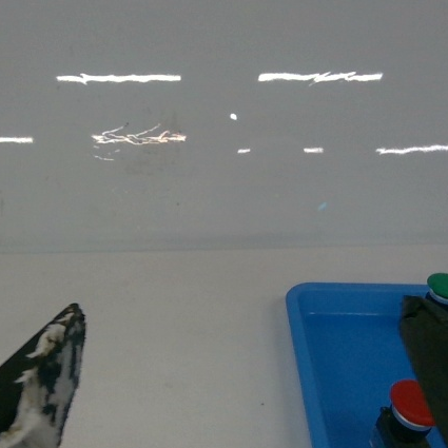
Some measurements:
(1) Specify the displacement of the fingertips to the shallow blue tray at column 326, row 357, resolved along the gripper's left-right, up-down and forward-back axes. In cm, please. Leave out the unit. Count right and up and forward as positive.
Solution: [11.3, -27.5, 23.3]
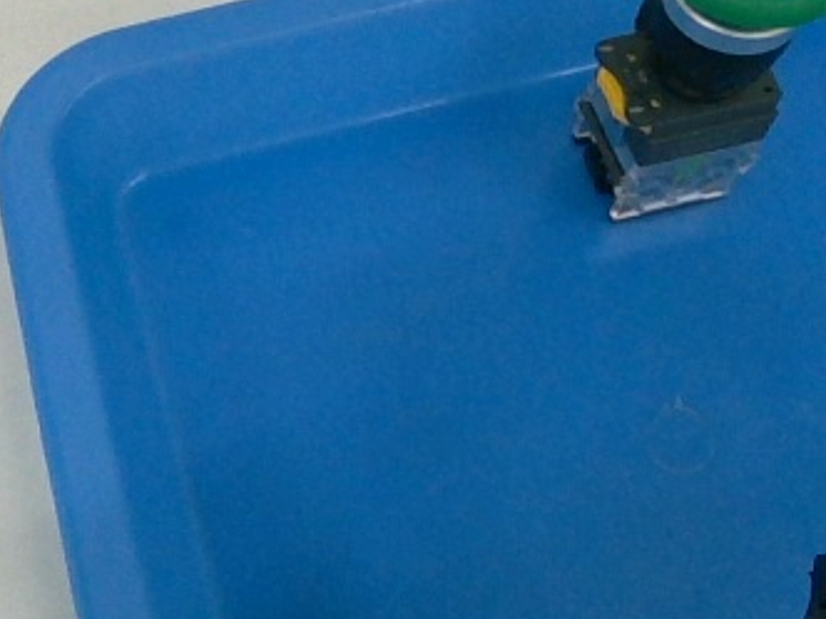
(2) Specify the displacement of the fingertips to the green-capped push button at column 720, row 36, resolved along the gripper's left-right, up-down and forward-back axes. In cm, please. Leave out the unit. Count right and up and forward as positive.
Solution: [6.9, 3.0, 12.7]
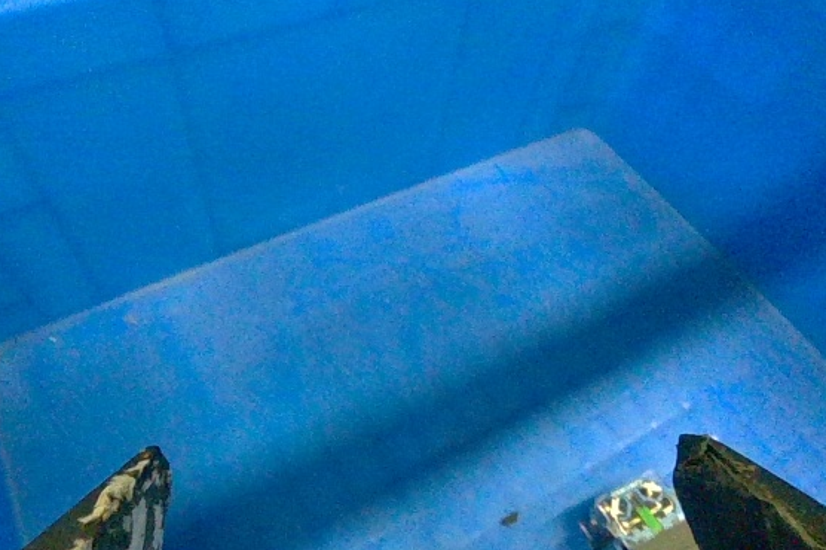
(3) Specify the displacement of the fingertips to the yellow button at column 651, row 531, resolved along the gripper's left-right, up-down and forward-back axes. In cm, please. Leave out the unit. Count right and up and forward as positive.
Solution: [10.2, -12.0, 9.0]
